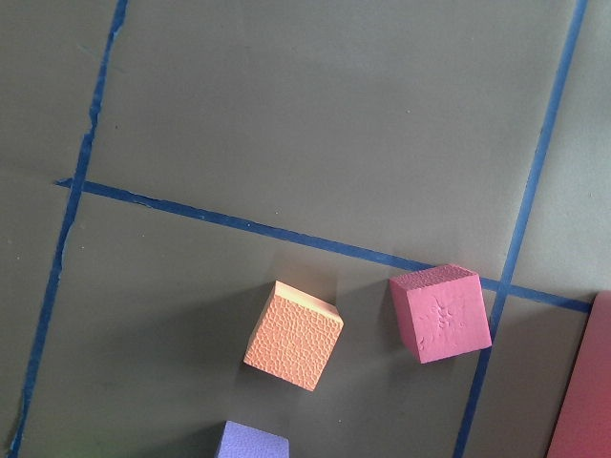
> distance camera pixel (501,175)
[A] 107mm
[B] 167mm
[C] 262mm
[D] 408mm
[D] 408mm
> How far is pixel (364,55) from where the picture was taken?
[A] 634mm
[B] 397mm
[B] 397mm
> Tell me how far into the scene pixel (480,238) sits, measured from the camera.
[A] 624mm
[B] 410mm
[B] 410mm
> distance camera pixel (39,185)
[A] 587mm
[B] 388mm
[B] 388mm
> How far are pixel (581,416) and pixel (39,185) from each other?
[A] 1144mm
[B] 522mm
[B] 522mm
> Tell me the distance from the viewpoint to pixel (534,65).
[A] 405mm
[B] 1136mm
[C] 678mm
[D] 1904mm
[A] 405mm
> Depth to pixel (581,416), please.
[A] 391mm
[B] 582mm
[A] 391mm
